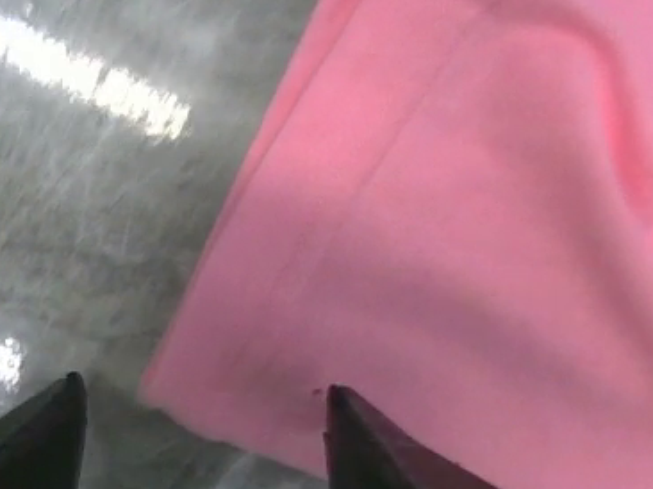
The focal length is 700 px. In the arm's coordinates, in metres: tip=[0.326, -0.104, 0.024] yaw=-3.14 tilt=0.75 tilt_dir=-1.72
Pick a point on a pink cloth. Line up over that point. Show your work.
Pink cloth: at (512, 213)
Spot straight below the gripper: (197, 383)
Offset right in the image ≈ 0.073 m
Offset up in the image ≈ 0.040 m
Image right, in the arm's axes = (cos(yaw), sin(yaw)) = (cos(-3.14), sin(-3.14)) = (-1.000, -0.002)
Image up, in the arm's axes = (-sin(yaw), cos(yaw)) = (0.002, -1.000)
Move = offset right × image right + offset up × image up = 0.073 × (-1.000, -0.002) + 0.040 × (0.002, -1.000) = (-0.073, -0.040) m
Target = tip + move = (0.326, -0.104) + (-0.073, -0.040) = (0.253, -0.144) m
Distance to move = √((-0.073)² + (-0.040)²) = 0.083 m
Lined up before moving (within 0.02 m)? 0.083 ≥ 0.02, so no
